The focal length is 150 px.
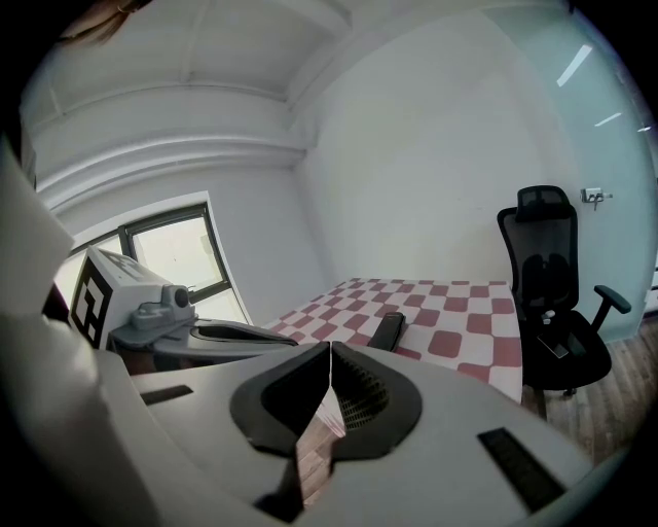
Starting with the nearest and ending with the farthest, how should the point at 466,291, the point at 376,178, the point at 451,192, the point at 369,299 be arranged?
the point at 466,291 → the point at 369,299 → the point at 451,192 → the point at 376,178

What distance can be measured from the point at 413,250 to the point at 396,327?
968mm

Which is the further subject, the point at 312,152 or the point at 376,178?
the point at 312,152

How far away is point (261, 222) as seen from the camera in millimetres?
1464

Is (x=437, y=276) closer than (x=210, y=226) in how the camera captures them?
Yes

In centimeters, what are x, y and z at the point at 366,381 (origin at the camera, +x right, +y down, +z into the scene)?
(1.6, 5.4, 6.0)

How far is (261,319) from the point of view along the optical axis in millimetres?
1397

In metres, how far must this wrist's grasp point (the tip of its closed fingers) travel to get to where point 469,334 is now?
0.39

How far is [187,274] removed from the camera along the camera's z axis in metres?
1.21

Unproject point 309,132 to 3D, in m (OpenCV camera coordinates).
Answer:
(-0.229, -1.403, 1.369)

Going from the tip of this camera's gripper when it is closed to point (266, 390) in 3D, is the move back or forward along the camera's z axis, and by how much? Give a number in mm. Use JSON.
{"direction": "back", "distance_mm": 61}

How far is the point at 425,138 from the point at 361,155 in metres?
0.52

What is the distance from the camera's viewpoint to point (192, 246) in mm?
1262

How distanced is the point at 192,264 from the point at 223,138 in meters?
1.19

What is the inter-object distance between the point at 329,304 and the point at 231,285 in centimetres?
127.3

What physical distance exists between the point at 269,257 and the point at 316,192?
0.85 meters

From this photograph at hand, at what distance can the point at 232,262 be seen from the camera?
1260mm

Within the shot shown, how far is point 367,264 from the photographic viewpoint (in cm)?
146.9

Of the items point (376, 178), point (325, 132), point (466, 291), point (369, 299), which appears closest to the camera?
point (466, 291)

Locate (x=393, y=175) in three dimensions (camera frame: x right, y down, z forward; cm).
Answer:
(46.9, -66.3, 104.1)

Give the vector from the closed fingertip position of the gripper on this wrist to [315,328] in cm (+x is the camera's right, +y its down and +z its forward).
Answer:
(-5.0, 17.9, 41.6)

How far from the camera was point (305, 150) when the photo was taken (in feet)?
4.91

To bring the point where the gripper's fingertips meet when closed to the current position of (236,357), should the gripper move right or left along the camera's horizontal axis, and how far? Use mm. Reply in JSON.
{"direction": "left", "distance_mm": 54}

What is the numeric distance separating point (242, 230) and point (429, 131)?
1703 millimetres

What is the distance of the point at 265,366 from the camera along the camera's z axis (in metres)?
0.06

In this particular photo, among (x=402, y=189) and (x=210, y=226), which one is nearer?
(x=402, y=189)

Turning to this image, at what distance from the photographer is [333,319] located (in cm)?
55.2
